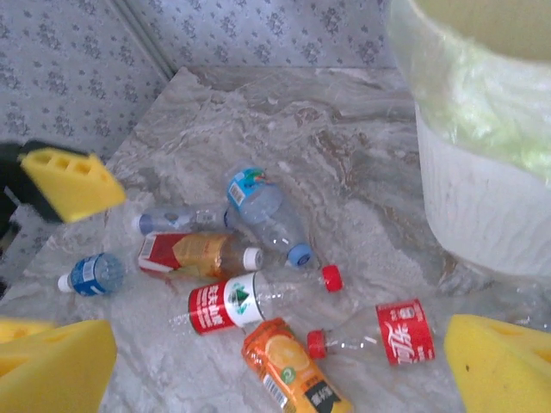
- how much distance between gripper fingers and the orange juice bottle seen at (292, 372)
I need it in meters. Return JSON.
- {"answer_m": 0.284}
